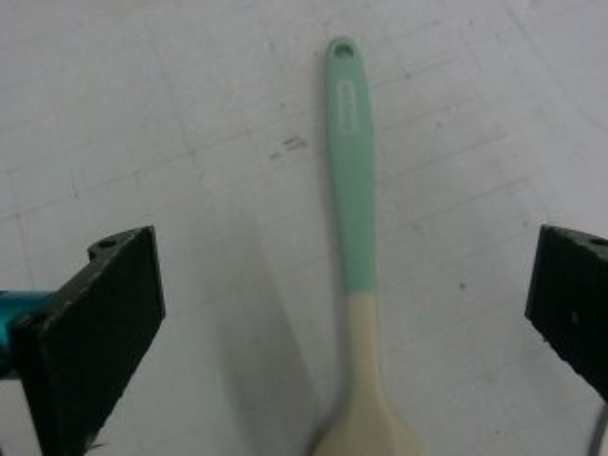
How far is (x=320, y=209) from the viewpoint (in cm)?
15.8

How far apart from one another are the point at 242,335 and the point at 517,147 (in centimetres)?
12.9

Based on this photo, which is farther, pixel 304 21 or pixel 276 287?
pixel 304 21

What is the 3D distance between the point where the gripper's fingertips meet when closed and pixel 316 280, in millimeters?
41

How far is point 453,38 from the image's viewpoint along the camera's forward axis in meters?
0.177

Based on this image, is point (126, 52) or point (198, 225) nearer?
point (198, 225)

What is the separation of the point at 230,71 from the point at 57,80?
74mm

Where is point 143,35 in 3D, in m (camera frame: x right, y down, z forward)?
(-0.071, -0.085, 0.180)

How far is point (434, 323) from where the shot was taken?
0.147 m

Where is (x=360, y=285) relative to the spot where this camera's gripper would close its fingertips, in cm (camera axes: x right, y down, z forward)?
(1.3, 1.5, 3.8)

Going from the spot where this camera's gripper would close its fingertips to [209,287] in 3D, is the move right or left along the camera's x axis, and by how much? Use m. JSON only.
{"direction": "left", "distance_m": 0.042}

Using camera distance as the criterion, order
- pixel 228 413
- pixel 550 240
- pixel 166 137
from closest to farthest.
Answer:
pixel 550 240 < pixel 228 413 < pixel 166 137

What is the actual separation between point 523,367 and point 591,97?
11.3cm

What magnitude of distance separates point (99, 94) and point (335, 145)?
0.102 meters

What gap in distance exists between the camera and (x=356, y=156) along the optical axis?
163 millimetres

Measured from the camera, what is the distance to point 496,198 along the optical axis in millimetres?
159

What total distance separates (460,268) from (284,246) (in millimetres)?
66

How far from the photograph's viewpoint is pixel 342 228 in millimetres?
156

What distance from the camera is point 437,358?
0.474 feet

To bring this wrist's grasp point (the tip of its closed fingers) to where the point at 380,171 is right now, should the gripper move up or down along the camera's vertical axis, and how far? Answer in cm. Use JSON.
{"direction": "up", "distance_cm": 2.8}

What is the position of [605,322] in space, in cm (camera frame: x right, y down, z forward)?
(5.5, 1.7, 7.6)

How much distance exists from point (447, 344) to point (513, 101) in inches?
4.03

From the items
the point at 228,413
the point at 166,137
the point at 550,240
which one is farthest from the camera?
the point at 166,137

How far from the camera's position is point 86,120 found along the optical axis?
0.169 meters

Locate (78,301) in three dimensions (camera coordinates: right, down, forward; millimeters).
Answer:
(-34, 11, 62)

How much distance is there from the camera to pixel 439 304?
0.489ft

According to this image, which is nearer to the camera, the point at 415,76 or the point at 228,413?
the point at 228,413
